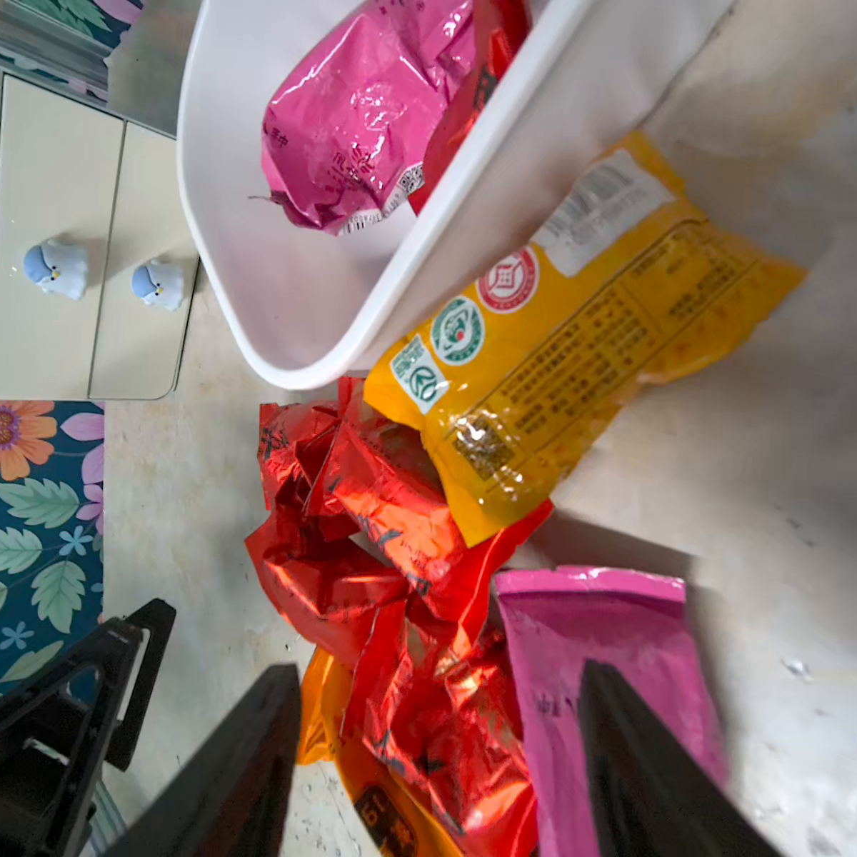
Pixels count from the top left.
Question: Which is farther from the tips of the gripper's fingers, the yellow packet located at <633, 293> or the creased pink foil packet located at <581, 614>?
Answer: The yellow packet.

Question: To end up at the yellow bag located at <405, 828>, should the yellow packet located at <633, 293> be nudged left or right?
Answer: Left.

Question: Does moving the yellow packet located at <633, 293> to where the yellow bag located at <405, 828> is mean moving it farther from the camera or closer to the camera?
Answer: Farther.

